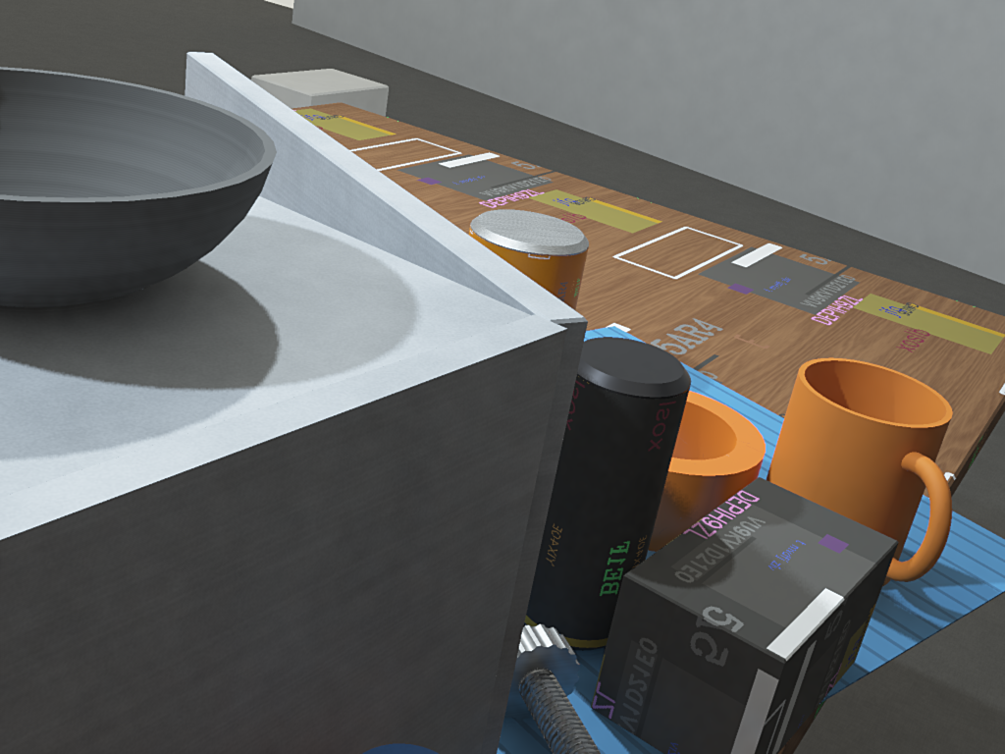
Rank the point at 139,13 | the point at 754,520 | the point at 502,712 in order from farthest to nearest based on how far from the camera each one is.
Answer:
the point at 139,13, the point at 754,520, the point at 502,712

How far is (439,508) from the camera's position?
307mm

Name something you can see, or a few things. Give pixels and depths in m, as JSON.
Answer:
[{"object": "mug", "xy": [868, 453], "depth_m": 0.561}, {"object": "box", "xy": [741, 624], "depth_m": 0.432}]

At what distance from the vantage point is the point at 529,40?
4.69 meters

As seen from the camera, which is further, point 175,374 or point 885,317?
point 885,317

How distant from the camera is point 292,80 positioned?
2.65m

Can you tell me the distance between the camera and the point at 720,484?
1.923ft

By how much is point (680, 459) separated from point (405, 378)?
336mm

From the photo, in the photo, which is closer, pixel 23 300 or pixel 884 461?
pixel 23 300

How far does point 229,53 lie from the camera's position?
4802 millimetres

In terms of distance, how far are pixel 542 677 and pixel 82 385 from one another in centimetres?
25.7

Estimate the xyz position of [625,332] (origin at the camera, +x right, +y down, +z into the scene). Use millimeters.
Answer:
(94, -34, 874)

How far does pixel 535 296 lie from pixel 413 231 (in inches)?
2.72

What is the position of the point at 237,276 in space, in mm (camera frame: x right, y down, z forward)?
(-75, -28, 322)

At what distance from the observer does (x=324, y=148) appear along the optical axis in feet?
1.51

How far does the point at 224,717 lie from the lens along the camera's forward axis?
0.873ft

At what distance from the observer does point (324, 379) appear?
27.2 centimetres

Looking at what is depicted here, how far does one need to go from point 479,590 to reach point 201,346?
0.388 ft
